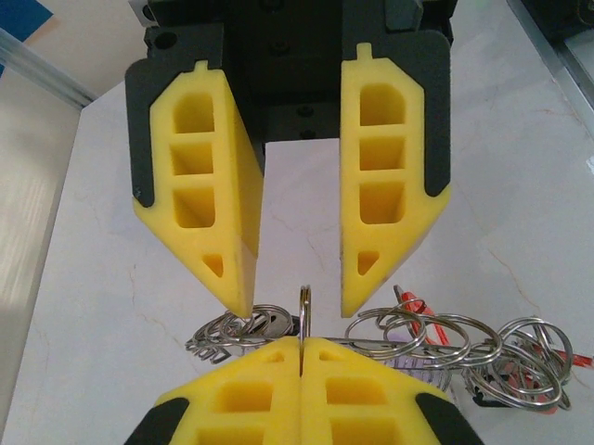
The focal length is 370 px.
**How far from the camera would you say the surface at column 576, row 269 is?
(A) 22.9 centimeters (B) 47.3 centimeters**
A

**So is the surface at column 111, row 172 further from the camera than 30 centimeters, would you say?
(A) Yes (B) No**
A

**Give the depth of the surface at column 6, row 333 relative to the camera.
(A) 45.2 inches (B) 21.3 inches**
B

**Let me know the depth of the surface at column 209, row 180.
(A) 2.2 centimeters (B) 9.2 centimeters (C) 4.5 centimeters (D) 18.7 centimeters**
B

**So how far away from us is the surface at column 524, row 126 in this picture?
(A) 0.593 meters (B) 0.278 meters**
B

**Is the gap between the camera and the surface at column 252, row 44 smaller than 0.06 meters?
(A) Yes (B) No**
B

